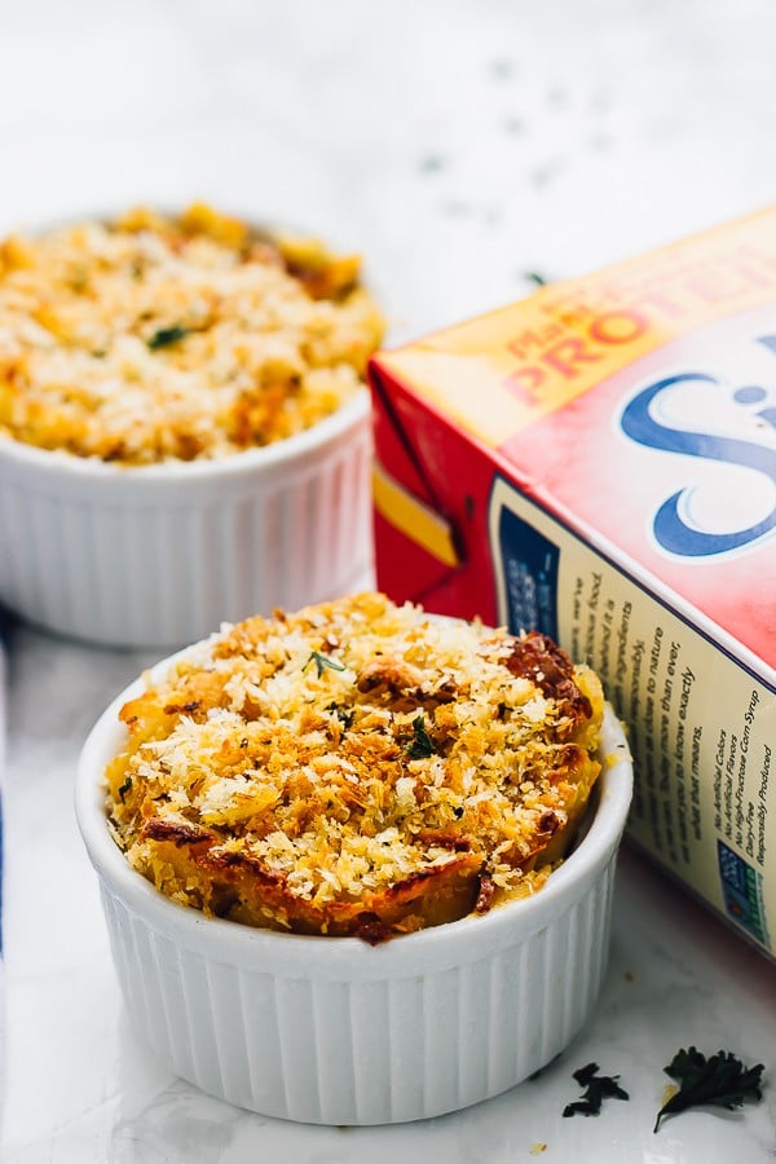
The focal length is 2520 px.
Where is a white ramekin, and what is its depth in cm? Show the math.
Position in the image: (356, 987)
Edge pixels: (119, 979), (600, 979)
Size in the image = 600 − 119 = 481 px
Actual size ≈ 8.1 cm
Depth = focal length × actual size / size in the image = 2520 × 8.1 / 481 = 42.4 cm
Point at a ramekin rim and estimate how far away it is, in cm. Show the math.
Position in the image: (343, 947)
Edge pixels: (91, 858), (603, 865)
Size in the image = √((603 − 91)² + (865 − 858)²) = 512 px
Actual size ≈ 8.5 cm
Depth = focal length × actual size / size in the image = 2520 × 8.5 / 512 = 41.8 cm
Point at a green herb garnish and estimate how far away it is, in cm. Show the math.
Position in the image: (710, 1081)
Edge pixels: (664, 1103), (761, 1076)
Size in the image = √((761 − 664)² + (1103 − 1076)²) = 101 px
Actual size ≈ 1.8 cm
Depth = focal length × actual size / size in the image = 2520 × 1.8 / 101 = 44.9 cm
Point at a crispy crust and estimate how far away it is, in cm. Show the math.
Position in the image: (355, 768)
Edge pixels: (110, 796), (595, 745)
Size in the image = √((595 − 110)² + (796 − 745)²) = 488 px
Actual size ≈ 8.3 cm
Depth = focal length × actual size / size in the image = 2520 × 8.3 / 488 = 42.9 cm
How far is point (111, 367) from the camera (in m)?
0.534
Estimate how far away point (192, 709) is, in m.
0.443
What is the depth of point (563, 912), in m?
0.424
